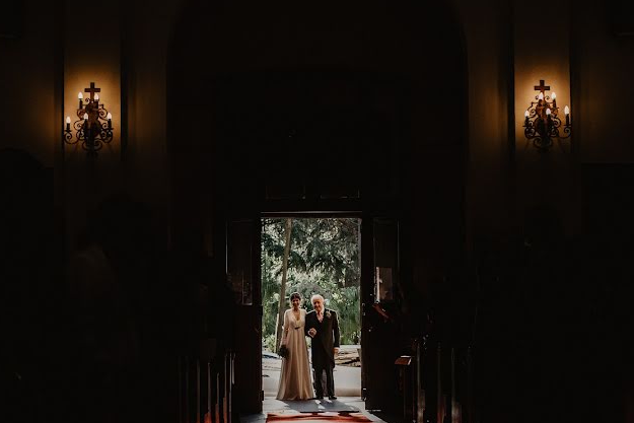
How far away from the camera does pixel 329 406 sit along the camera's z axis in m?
11.2

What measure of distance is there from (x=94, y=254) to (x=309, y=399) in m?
9.11

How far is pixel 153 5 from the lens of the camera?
335 inches

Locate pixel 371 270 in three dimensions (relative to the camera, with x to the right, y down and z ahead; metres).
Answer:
(0.65, 0.70, 10.62)

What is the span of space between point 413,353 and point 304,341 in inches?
169

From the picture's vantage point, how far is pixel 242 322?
1037 centimetres

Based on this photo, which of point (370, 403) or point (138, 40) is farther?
point (370, 403)

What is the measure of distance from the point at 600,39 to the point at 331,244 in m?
11.5

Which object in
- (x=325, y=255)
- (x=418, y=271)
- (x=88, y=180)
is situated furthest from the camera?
(x=325, y=255)

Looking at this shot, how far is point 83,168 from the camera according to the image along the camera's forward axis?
8.01 m

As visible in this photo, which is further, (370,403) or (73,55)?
(370,403)

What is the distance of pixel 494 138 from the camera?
8.33 metres

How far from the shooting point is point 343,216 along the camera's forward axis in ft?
35.7

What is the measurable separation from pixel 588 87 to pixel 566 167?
32.0 inches

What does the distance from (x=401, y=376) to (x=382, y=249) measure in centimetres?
181

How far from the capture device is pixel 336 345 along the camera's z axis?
12.1 metres

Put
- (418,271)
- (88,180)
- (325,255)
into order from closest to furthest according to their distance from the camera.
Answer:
(88,180), (418,271), (325,255)

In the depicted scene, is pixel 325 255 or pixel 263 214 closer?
pixel 263 214

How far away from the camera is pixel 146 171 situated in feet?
27.1

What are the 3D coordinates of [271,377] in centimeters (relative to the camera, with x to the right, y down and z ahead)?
(-73, 267, 1437)

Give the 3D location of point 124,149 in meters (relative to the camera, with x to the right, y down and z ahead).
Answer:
(-1.73, -0.56, 8.13)

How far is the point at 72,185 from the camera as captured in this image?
796 centimetres

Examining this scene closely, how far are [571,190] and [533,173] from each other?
1.20 feet
